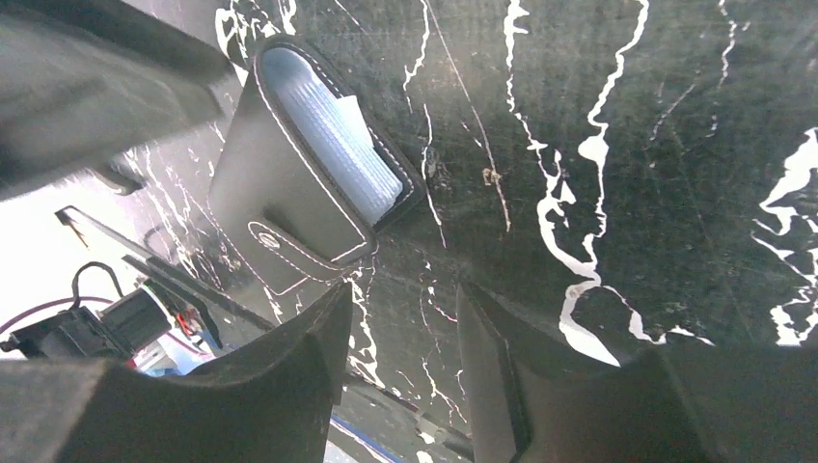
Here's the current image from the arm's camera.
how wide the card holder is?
Best guess: 6.5 cm.
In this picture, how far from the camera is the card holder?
Estimated at 13.4 cm.
